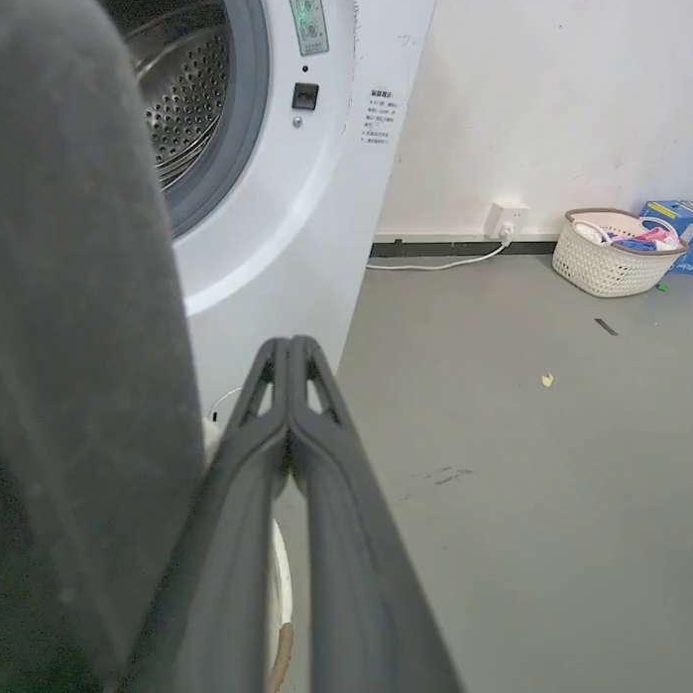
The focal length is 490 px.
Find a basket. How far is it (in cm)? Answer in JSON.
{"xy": [612, 270], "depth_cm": 118.7}
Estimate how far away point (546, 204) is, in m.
1.265
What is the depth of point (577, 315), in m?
1.143
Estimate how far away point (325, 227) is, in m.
0.490
